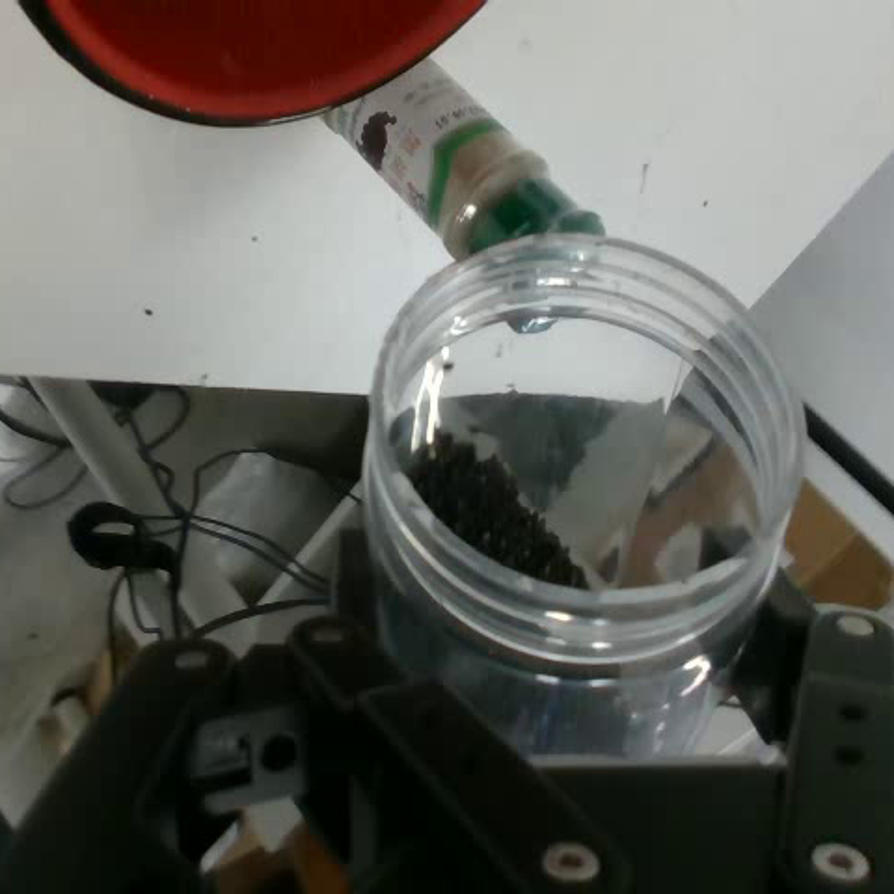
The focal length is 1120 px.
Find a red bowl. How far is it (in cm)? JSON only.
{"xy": [239, 47], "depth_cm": 26.5}
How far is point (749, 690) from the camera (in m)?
0.166
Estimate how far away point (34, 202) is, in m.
0.322
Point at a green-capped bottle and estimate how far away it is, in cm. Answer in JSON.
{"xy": [472, 157], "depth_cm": 32.2}
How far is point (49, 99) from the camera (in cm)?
30.0
